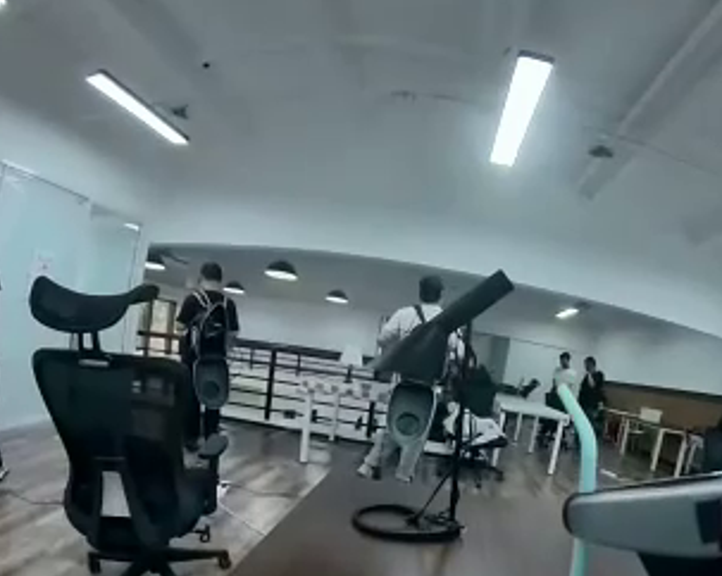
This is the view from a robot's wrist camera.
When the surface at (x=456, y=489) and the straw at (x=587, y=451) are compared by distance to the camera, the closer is the straw at (x=587, y=451).
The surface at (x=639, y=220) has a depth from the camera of 3.50 m.
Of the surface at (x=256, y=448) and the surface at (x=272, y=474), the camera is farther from the surface at (x=256, y=448).
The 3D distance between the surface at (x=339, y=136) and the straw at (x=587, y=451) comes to 4.45 m.
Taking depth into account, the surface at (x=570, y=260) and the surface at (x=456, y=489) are 3.72 m apart.
